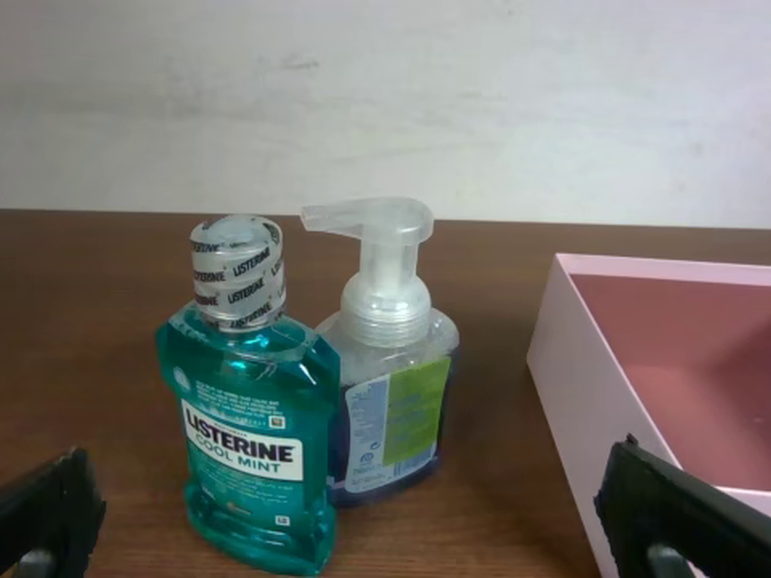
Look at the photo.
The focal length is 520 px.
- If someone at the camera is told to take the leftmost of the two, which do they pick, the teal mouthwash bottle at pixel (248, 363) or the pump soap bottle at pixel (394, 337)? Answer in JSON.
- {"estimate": "the teal mouthwash bottle"}
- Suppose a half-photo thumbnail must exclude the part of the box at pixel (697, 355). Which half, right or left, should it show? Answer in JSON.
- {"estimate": "left"}
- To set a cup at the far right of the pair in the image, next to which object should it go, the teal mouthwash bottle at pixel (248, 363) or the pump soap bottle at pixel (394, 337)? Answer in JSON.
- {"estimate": "the pump soap bottle"}
